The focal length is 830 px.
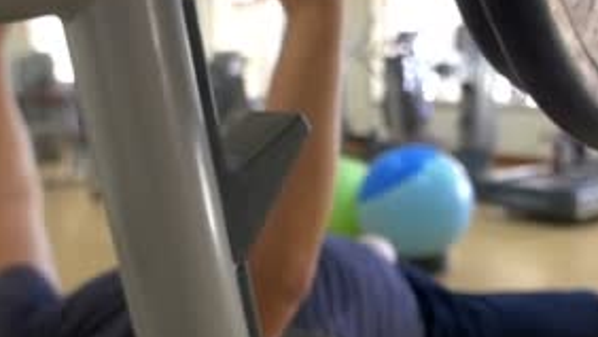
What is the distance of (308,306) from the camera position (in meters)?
0.97

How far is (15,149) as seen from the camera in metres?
1.37

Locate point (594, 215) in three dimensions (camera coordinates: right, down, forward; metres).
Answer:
(1.29, 0.20, 3.57)

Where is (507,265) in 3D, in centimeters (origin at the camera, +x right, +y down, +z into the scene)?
(75, 35, 294)

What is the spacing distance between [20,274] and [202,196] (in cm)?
99

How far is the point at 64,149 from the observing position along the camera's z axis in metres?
6.31

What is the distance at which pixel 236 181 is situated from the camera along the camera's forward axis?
41 cm

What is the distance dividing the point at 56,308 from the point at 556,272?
2024mm

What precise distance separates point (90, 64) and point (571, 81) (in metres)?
0.27

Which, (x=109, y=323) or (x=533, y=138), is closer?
(x=109, y=323)

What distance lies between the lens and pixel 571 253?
3.05 meters

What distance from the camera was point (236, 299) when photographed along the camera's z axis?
397mm

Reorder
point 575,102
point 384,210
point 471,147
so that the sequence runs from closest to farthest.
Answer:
1. point 575,102
2. point 384,210
3. point 471,147

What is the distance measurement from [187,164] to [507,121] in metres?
4.91

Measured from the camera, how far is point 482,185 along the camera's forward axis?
155 inches

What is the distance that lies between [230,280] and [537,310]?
0.72 meters

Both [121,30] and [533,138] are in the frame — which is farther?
[533,138]

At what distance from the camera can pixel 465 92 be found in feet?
13.4

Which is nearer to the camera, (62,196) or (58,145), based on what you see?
(62,196)

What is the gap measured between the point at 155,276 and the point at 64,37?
11 cm

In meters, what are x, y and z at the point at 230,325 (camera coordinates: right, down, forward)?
(-0.03, 0.07, 0.39)

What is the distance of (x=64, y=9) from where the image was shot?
36 centimetres

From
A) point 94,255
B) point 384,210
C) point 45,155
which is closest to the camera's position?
point 384,210
